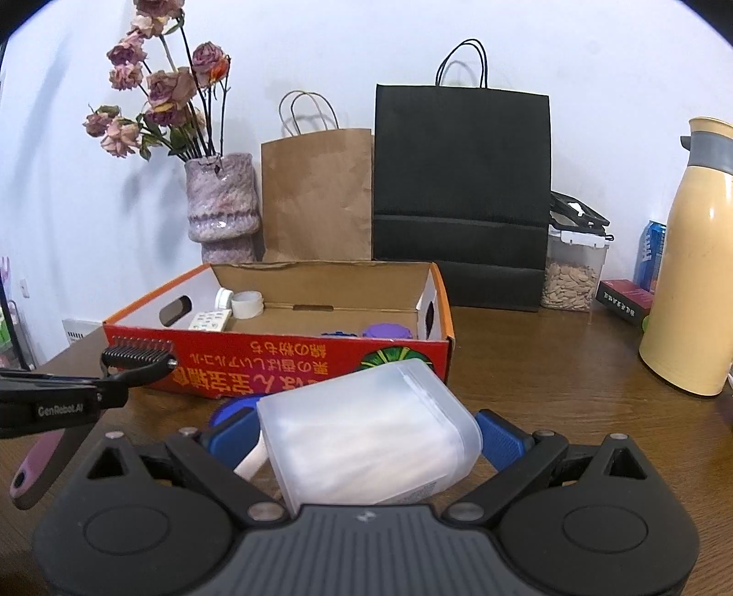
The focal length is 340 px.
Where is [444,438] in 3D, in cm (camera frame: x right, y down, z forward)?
(2.8, 4.0, 12.0)

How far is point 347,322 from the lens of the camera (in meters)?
0.433

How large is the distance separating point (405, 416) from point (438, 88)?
0.456 meters

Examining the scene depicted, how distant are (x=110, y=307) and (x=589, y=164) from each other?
1233 mm

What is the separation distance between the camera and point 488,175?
0.411 metres

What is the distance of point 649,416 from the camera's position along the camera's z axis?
0.765 feet

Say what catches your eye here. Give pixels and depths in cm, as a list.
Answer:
- tub [367,436]: 12.0 cm

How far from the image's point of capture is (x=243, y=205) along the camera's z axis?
0.518 meters

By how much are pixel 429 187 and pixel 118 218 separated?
0.777 m

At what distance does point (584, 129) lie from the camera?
1.399ft

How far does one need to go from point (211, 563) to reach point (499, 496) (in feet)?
0.182

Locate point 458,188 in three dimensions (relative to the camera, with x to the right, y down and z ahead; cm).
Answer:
(12.4, -19.6, 42.8)

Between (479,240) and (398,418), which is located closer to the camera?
(398,418)

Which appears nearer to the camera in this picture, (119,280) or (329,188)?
(329,188)

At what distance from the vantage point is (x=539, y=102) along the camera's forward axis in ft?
1.136

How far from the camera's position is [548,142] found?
14.43 inches

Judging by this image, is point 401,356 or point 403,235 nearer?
point 401,356

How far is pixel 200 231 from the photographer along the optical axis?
506mm
